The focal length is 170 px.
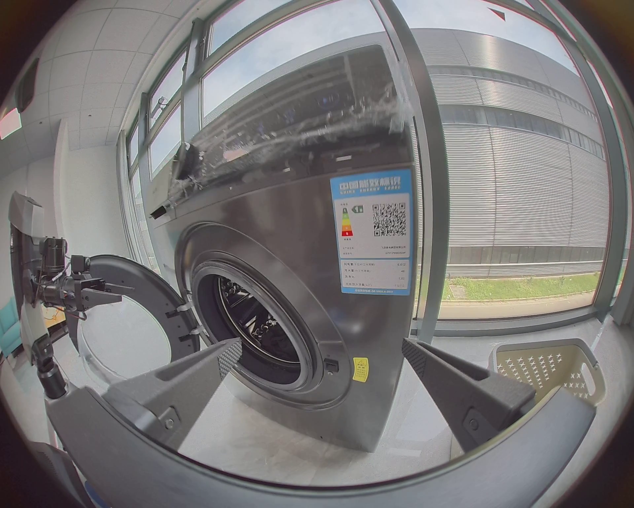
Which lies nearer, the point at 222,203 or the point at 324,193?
the point at 324,193

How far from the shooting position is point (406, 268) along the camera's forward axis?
138mm

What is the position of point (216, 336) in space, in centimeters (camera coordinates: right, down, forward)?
(-26.5, 21.9, 38.8)

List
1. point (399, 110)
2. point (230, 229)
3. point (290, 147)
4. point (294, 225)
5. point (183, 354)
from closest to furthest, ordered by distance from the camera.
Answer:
point (399, 110) → point (290, 147) → point (294, 225) → point (230, 229) → point (183, 354)

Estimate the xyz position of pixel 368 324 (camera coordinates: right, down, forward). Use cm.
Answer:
(5.5, 7.7, 17.3)

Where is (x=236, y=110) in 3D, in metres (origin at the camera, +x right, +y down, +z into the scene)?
(-0.093, -0.165, 0.152)

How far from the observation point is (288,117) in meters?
0.126

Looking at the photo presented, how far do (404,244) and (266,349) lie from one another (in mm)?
461

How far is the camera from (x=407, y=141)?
0.107 meters

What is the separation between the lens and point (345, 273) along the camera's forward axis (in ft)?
0.535

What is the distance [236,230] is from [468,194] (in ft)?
2.601

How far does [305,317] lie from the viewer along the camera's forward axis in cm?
21.0

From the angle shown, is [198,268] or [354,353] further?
[198,268]

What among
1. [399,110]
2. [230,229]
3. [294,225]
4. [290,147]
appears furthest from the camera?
[230,229]

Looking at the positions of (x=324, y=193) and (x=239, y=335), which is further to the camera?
(x=239, y=335)

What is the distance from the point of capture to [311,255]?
0.565 feet

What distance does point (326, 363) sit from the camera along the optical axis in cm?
23.0

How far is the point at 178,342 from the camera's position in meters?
0.346

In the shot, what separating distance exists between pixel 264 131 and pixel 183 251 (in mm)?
297

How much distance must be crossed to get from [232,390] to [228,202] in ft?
2.294

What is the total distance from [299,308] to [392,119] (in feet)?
0.707

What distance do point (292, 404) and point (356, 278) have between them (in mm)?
407

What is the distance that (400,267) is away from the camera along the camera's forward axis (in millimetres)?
140
